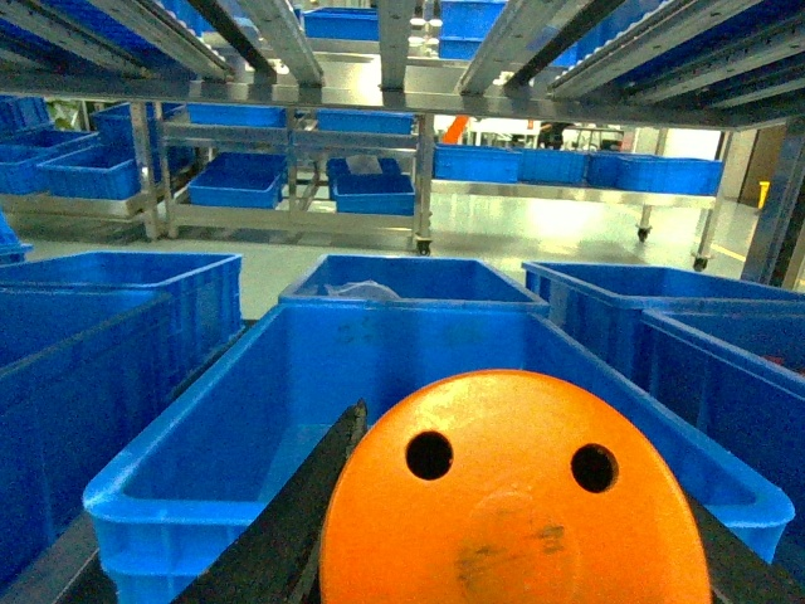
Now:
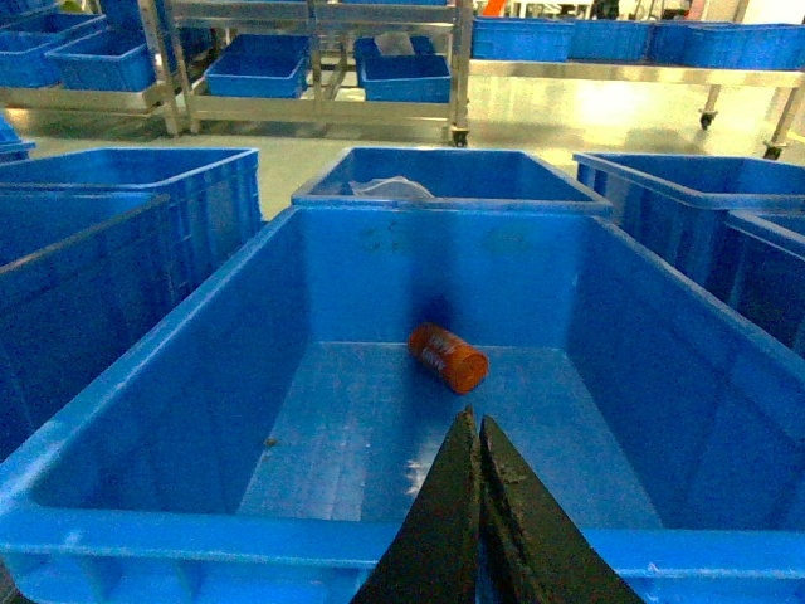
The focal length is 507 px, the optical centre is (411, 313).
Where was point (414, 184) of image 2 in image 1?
[383, 287]
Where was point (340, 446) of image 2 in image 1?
hidden
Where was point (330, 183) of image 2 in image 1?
[309, 285]
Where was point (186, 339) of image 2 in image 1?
[207, 403]
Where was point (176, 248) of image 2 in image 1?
[168, 341]
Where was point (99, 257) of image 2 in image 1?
[113, 344]
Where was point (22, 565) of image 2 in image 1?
[112, 546]
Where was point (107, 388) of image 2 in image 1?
[158, 432]
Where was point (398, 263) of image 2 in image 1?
[370, 353]
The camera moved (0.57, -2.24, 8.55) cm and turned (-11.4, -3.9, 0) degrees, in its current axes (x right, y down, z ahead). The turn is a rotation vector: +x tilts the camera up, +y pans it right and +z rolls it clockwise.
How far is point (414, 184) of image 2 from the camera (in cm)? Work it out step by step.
Same point in image 1: (383, 287)
Lens distortion: small
With the camera's turn undone = (383, 287) rotated by (11.4, 3.9, 0) degrees = (417, 184)
Disparity in x = 417 - 414 = 3 px, too small to triangulate
Depth ~ 75.9 cm
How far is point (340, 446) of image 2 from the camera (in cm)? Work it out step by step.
Same point in image 1: hidden, so can't triangulate
Depth ~ 43.2 cm
